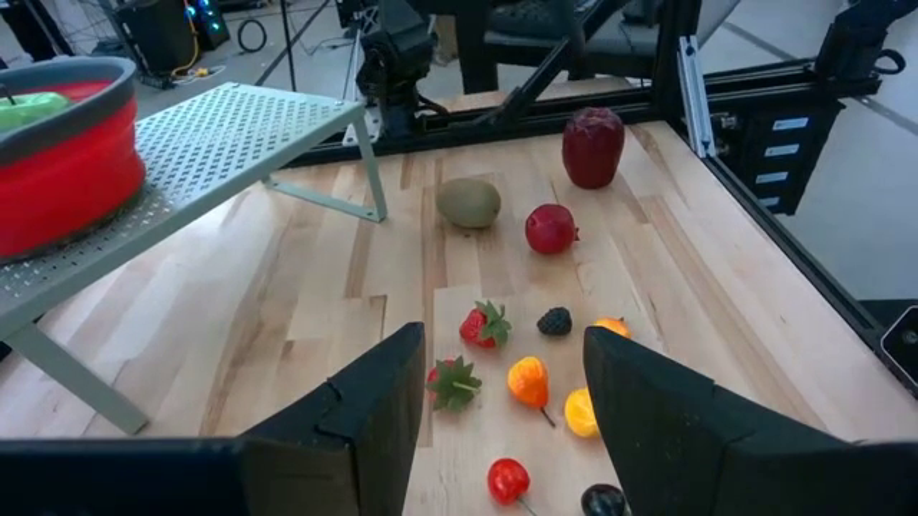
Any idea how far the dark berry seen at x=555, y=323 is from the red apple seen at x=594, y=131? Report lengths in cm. ~22.6cm
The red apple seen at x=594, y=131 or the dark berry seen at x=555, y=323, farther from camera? The red apple
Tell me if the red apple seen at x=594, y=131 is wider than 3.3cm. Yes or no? Yes
